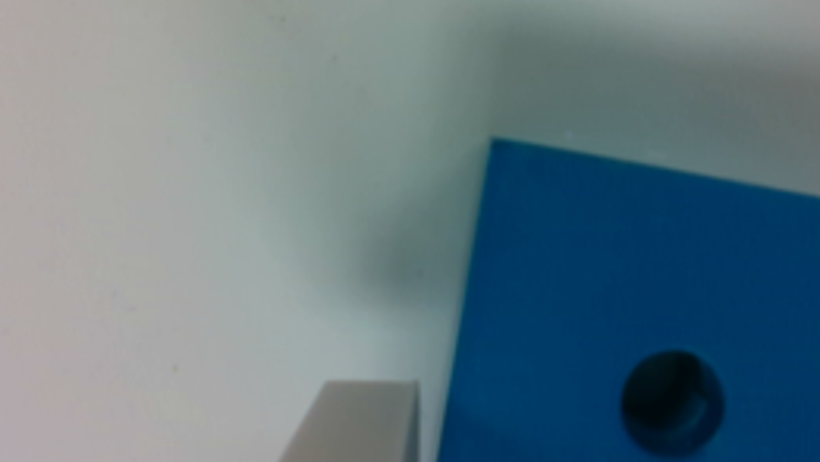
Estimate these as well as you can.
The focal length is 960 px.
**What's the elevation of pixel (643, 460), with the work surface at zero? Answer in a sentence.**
Its height is 1.2 in.

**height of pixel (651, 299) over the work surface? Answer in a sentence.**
Its height is 1.2 in.

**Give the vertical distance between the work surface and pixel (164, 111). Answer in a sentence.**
It's 0.0 in up.

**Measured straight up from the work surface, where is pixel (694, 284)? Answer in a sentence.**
Its height is 1.2 in.

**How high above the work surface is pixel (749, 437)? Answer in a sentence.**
It's 1.2 in up.

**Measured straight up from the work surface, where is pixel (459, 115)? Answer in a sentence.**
It's 0.0 in up.

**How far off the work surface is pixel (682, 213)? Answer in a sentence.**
Its height is 1.2 in.

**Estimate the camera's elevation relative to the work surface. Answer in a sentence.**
It's 6.9 in up.

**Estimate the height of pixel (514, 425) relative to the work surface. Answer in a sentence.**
It's 1.2 in up.

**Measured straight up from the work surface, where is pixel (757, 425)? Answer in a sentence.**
It's 1.2 in up.

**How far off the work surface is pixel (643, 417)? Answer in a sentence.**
It's 0.8 in up.

